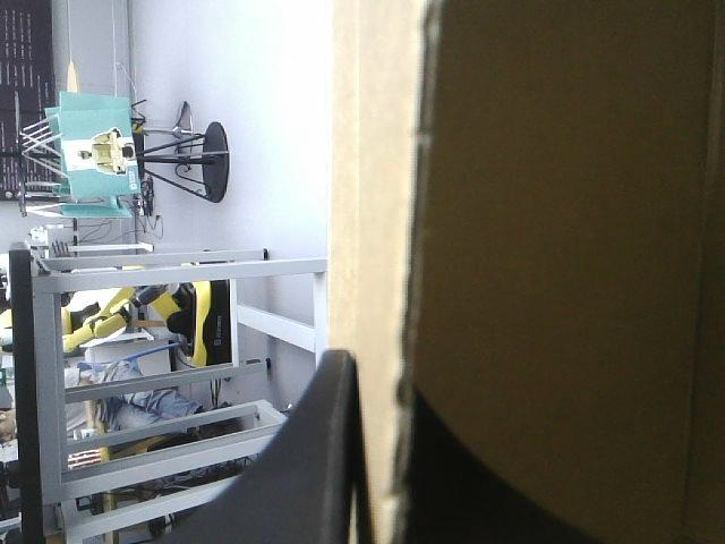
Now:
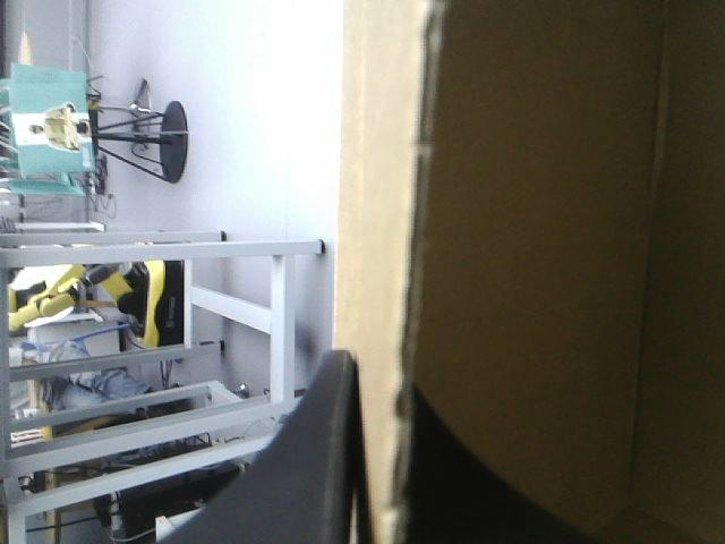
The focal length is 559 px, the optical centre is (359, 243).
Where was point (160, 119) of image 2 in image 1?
[201, 140]
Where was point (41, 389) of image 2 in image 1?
[97, 409]
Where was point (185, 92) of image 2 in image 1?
[224, 113]
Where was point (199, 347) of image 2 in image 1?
[246, 365]
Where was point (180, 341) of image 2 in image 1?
[228, 360]
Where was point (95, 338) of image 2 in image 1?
[147, 357]
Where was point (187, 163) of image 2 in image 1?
[229, 183]
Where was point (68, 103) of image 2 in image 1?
[114, 128]
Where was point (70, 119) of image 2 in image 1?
[116, 143]
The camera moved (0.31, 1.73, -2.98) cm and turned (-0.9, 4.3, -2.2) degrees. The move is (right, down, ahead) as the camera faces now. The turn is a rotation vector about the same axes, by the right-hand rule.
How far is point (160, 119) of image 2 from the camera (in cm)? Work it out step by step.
In image 1: (201, 140)
Lens distortion: small
Corrected for the turn = (201, 140) rotated by (0.9, -4.3, 2.2) degrees = (158, 121)
Shift in x = 158 - 160 = -2 px, too small to triangulate
Depth by eye ≈ 305.3 cm
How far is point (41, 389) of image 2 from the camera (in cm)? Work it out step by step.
In image 1: (97, 409)
Lens distortion: small
Corrected for the turn = (97, 409) rotated by (0.9, -4.3, 2.2) degrees = (39, 395)
Shift in y = 395 - 389 = 6 px, too small to triangulate
Depth by eye ≈ 288.2 cm
